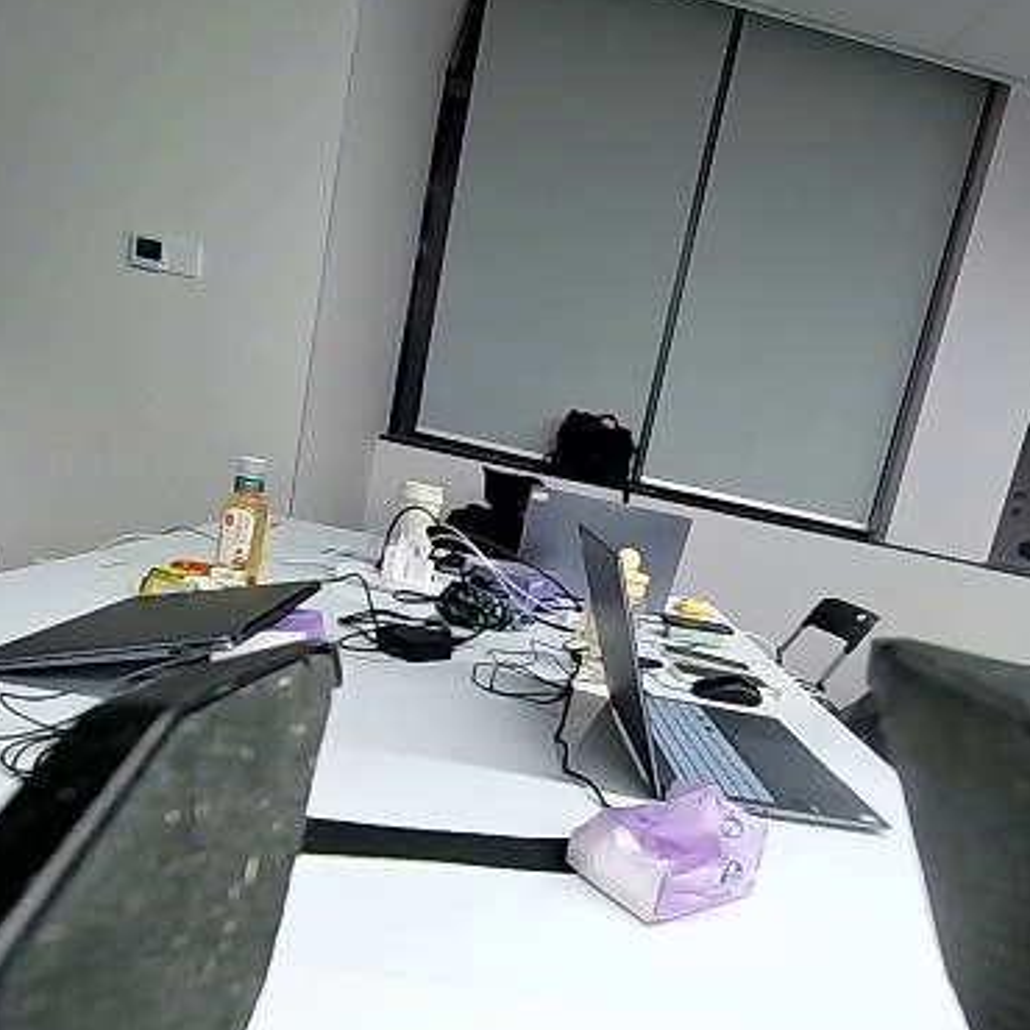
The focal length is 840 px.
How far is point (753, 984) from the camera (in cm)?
52.4
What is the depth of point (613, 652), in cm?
90.6
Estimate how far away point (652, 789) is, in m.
0.789
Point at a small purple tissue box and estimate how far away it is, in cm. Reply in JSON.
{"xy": [680, 856], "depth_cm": 57.7}
